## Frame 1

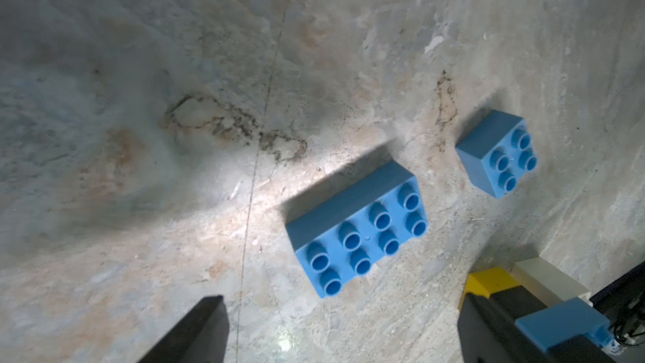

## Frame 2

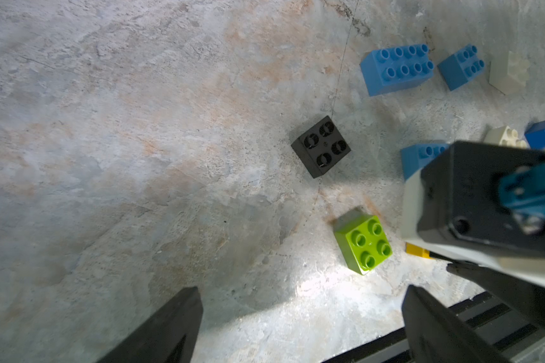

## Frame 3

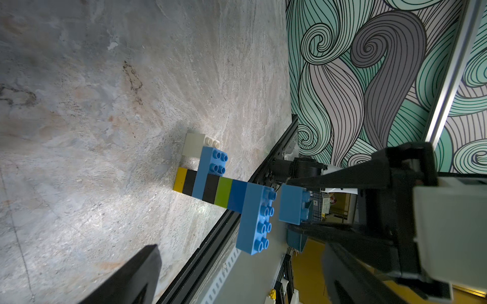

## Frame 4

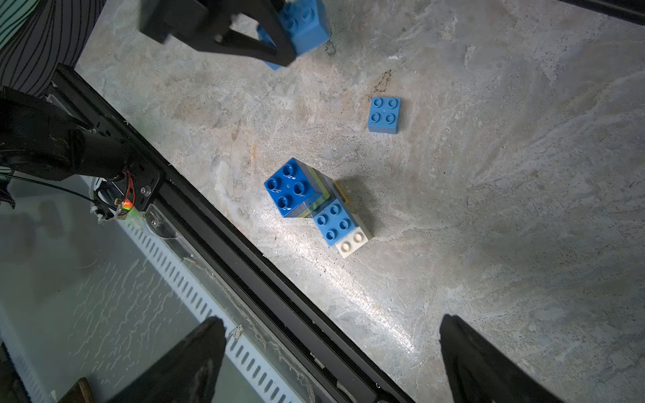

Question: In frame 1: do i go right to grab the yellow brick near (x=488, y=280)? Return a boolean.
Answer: True

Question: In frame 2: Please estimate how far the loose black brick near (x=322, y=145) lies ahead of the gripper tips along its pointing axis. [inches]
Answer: Around 3.5 in to go.

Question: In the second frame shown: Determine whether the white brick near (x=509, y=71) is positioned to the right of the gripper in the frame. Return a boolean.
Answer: True

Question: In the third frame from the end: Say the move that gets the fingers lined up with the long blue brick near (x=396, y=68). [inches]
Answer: Move 3.4 in to the right and 3.2 in up.

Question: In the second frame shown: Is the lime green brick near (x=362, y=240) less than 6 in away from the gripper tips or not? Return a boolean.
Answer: True

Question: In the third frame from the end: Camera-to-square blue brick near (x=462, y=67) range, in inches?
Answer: I'd say 8.7 in.

